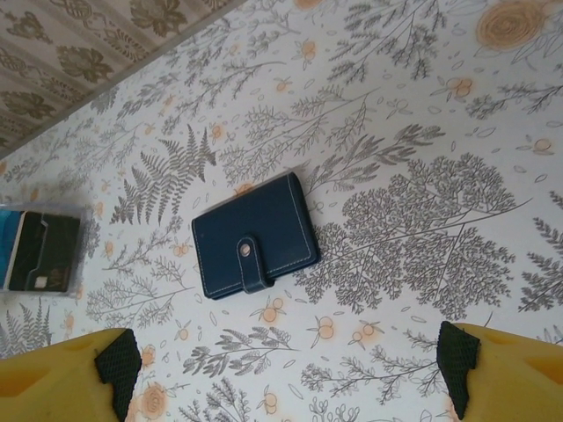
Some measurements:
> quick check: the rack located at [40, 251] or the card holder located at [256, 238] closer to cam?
The card holder.
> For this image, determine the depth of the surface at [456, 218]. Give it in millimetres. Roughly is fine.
Around 221 mm.
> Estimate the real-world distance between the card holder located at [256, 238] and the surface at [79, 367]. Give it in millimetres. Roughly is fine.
Around 204 mm.
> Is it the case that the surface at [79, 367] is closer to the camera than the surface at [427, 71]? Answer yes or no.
Yes.
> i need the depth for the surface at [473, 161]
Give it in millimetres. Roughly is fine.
Around 224 mm.
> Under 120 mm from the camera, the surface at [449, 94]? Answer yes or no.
No.
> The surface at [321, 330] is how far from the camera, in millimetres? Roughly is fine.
Around 245 mm.
